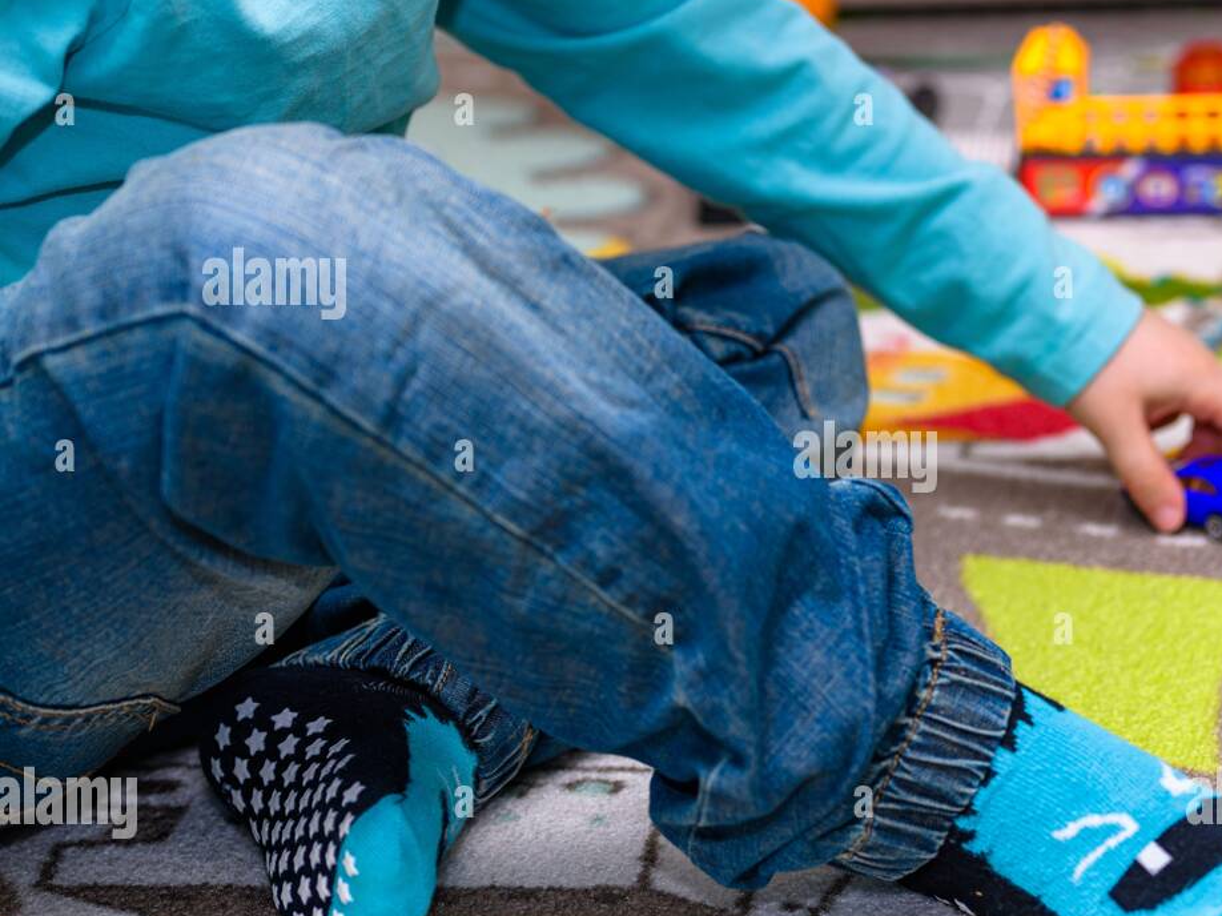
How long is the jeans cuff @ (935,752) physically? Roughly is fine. 9 centimeters
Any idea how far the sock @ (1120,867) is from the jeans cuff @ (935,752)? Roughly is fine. 7 centimeters
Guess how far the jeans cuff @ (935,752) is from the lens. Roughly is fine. 110 centimeters
